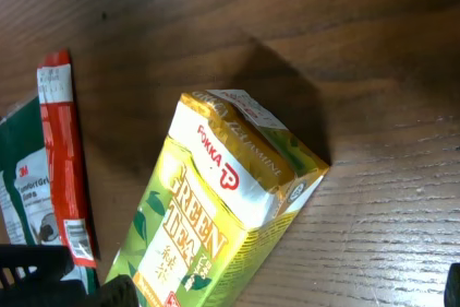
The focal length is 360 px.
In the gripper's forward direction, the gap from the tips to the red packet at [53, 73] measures 6.8in.
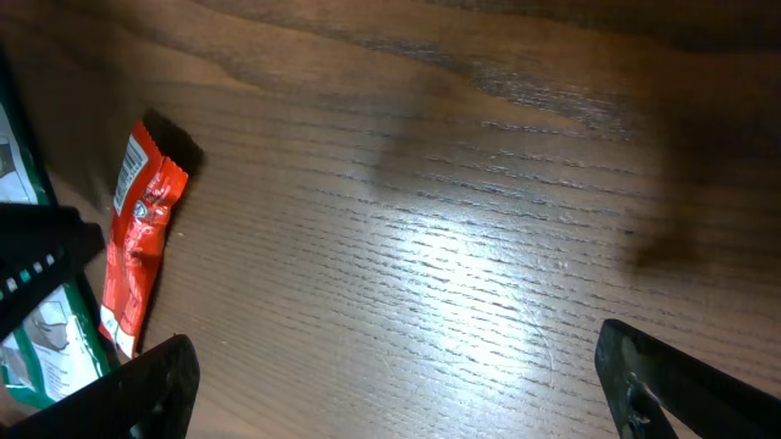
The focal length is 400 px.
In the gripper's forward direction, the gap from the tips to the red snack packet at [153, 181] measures 3.1in.
